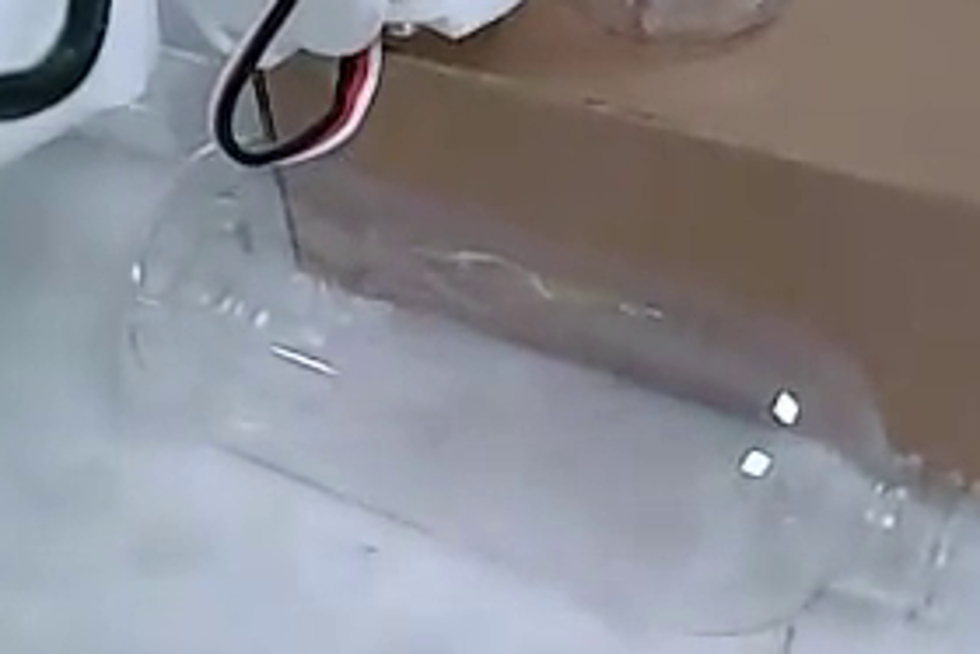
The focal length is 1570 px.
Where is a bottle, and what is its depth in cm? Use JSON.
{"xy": [677, 466], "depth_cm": 22.2}
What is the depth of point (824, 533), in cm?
21.4
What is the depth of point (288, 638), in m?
0.211
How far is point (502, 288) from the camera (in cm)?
23.2
